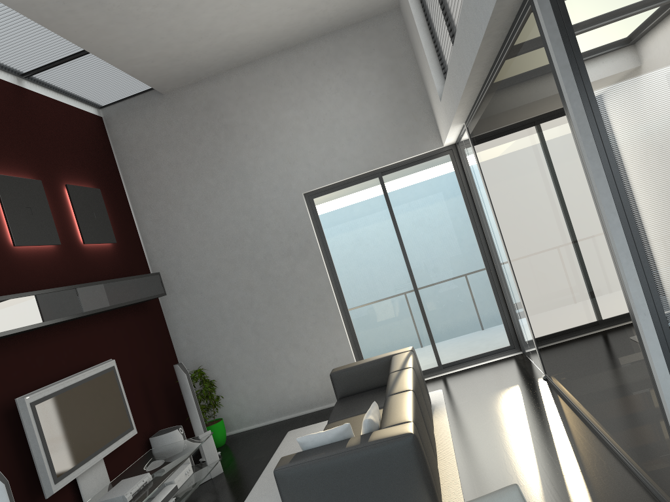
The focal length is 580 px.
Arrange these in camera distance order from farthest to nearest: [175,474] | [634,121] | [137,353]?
[137,353]
[175,474]
[634,121]

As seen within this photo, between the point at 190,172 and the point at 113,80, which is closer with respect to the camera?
the point at 113,80

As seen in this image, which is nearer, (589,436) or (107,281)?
(589,436)

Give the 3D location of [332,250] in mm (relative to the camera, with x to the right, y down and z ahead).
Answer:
(-29, -13, 7438)

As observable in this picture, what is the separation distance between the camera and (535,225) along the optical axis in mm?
4102

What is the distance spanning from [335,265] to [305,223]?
0.66 meters

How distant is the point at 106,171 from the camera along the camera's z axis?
24.1 feet

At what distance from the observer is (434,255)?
7296 mm

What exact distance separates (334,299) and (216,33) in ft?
11.2

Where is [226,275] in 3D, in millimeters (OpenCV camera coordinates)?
(-1413, 318, 7526)

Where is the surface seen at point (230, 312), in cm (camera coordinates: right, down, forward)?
(-135, 80, 753)

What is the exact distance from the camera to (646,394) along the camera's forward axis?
9.27 feet

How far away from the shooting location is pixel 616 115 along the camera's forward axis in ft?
8.40

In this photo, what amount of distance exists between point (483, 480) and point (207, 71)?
18.6 ft

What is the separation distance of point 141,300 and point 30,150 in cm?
194

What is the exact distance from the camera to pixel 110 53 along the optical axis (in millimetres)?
5991

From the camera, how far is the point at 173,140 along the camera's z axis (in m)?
7.57

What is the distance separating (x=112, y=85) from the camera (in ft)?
23.2

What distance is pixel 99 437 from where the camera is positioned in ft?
17.2

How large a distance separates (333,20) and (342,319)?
366cm

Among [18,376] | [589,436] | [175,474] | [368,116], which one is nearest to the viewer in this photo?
[589,436]

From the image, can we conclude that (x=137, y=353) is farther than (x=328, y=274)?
No

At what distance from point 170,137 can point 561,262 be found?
5505 mm
